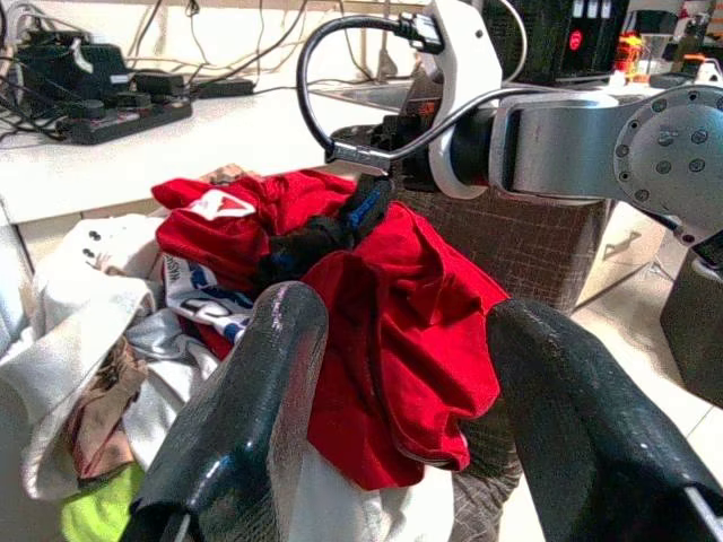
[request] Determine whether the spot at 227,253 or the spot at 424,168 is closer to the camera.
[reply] spot at 424,168
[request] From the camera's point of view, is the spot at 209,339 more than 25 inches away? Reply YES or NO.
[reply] NO
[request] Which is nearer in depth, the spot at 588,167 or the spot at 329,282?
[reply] spot at 588,167
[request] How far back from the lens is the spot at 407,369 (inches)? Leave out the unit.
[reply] 12.8
